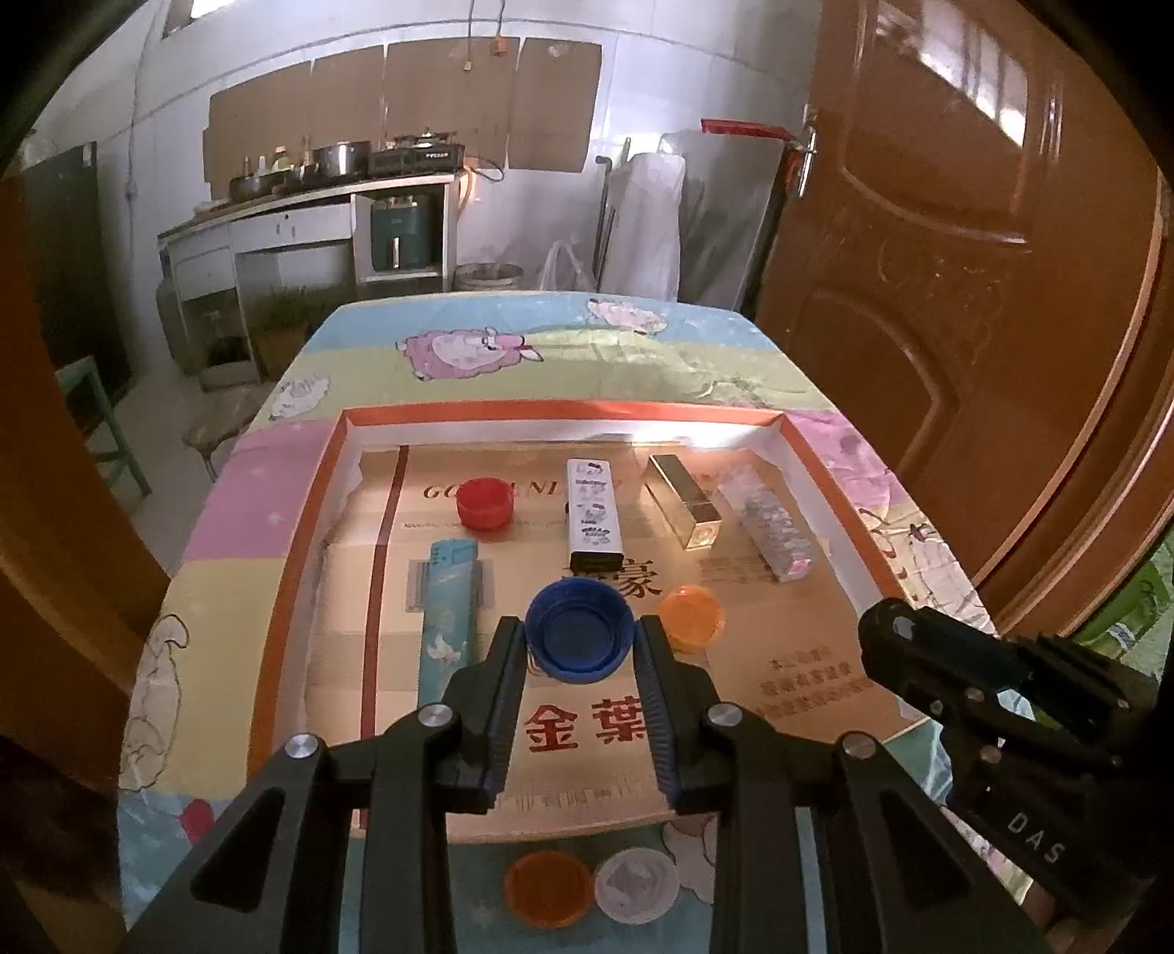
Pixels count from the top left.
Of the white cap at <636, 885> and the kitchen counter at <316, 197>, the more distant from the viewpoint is the kitchen counter.
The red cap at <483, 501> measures 2.9 centimetres across.
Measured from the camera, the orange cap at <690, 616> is 19.2 centimetres away.
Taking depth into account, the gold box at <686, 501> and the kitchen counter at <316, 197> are 156.0 centimetres apart.
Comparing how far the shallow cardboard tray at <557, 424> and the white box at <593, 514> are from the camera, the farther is the shallow cardboard tray.
